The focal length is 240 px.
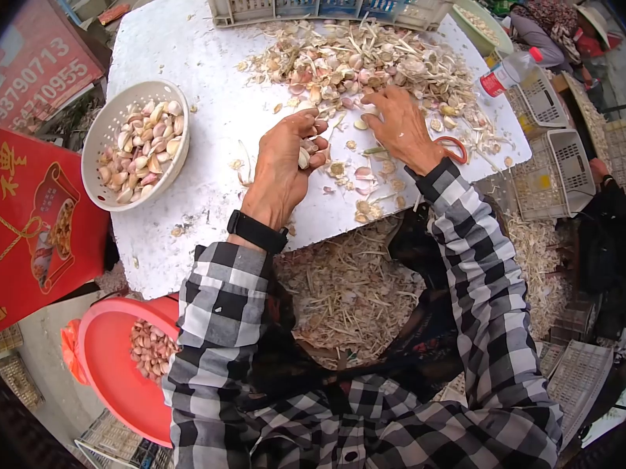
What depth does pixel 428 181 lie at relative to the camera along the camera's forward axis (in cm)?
26.3

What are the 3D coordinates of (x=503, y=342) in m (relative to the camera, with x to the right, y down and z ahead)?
(0.194, 0.113, 0.170)

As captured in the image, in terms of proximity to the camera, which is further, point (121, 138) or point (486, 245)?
point (121, 138)

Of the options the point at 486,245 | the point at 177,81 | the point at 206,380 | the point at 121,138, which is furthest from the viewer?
the point at 177,81

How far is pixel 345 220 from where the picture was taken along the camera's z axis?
0.365 metres

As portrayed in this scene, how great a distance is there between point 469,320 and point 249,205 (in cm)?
29.3

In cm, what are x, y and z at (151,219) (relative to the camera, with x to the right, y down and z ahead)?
(-25.5, -2.2, 31.9)

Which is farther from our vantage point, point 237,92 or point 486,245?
point 237,92

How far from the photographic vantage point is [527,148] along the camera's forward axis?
0.422 m

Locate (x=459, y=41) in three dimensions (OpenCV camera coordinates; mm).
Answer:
(411, -537, 413)

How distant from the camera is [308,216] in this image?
14.00 inches

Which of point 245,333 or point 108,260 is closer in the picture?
point 245,333

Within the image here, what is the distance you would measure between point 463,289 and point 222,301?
28.6cm

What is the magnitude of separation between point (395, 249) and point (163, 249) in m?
0.540

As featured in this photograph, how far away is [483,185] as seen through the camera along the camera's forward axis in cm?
75.9

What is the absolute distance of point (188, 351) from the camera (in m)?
0.183

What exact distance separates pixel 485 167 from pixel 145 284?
0.682 m

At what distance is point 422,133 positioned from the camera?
0.272m

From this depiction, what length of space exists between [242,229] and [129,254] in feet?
0.853

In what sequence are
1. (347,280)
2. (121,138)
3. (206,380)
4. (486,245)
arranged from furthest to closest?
1. (347,280)
2. (121,138)
3. (486,245)
4. (206,380)

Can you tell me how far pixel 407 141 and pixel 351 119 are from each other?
0.424ft

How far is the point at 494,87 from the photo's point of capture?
0.345 m

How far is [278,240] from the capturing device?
237 millimetres
